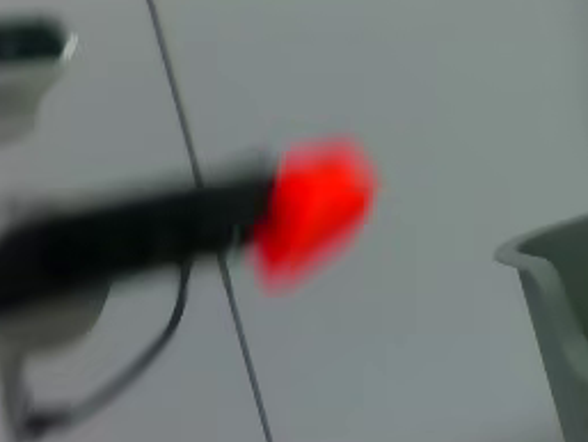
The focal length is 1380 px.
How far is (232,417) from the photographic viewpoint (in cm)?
86.9

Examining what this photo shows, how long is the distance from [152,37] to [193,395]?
8.65 inches

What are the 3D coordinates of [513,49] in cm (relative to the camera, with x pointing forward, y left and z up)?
(89.1, -14.3, 11.2)

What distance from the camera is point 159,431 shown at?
2.817ft

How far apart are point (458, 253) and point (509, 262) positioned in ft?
1.201

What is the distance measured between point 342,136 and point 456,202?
8.8 cm

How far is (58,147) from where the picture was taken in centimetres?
83.1

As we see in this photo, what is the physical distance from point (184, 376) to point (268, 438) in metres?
0.067

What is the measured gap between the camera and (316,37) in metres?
0.861

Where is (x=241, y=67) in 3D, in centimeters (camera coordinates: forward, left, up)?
(85.2, 3.3, 9.5)

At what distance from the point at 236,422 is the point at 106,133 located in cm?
19.6

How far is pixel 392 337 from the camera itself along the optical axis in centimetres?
88.9

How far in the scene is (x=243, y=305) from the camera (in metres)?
0.865

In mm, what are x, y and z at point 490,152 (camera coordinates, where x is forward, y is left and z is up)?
(894, -128, 45)

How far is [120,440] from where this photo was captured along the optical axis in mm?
853

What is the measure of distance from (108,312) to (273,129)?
14.9 cm

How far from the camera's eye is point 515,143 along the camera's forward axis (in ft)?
2.943

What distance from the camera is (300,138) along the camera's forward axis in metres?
0.865
